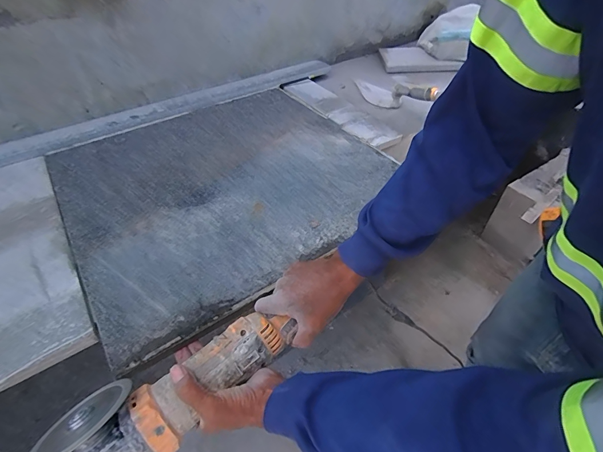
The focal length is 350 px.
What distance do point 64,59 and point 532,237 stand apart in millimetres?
1714

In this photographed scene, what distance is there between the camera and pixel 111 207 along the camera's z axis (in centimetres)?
63.0

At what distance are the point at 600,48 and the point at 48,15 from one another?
36.65 inches

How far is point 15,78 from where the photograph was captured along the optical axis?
75.3 centimetres

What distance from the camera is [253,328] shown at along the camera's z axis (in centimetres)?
42.8

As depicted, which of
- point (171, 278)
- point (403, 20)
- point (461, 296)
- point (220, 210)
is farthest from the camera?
point (461, 296)

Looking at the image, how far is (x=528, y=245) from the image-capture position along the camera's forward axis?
1468 millimetres

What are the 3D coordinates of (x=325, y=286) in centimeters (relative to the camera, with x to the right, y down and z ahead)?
(3.0, 7.5, 43.3)

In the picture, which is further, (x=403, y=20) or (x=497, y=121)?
(x=403, y=20)

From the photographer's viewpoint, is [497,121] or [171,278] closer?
[497,121]

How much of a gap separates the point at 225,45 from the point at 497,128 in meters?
0.84

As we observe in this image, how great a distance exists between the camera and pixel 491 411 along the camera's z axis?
0.777 ft

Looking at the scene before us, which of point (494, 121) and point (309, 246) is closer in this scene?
point (494, 121)

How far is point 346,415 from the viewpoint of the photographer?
0.32 metres

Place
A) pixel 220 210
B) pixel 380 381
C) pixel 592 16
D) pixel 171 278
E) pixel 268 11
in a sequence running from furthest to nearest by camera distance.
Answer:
pixel 268 11 → pixel 220 210 → pixel 171 278 → pixel 380 381 → pixel 592 16

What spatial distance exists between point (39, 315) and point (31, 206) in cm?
27.9

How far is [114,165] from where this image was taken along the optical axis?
2.408 feet

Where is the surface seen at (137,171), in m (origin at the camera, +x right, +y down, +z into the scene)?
(-0.337, -0.112, 0.713)

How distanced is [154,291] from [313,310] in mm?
239

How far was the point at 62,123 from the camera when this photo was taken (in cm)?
81.7

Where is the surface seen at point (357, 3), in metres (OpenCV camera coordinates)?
(0.182, -0.725, 1.133)

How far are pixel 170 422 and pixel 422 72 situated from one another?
45.30 inches

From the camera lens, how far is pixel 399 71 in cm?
113.1
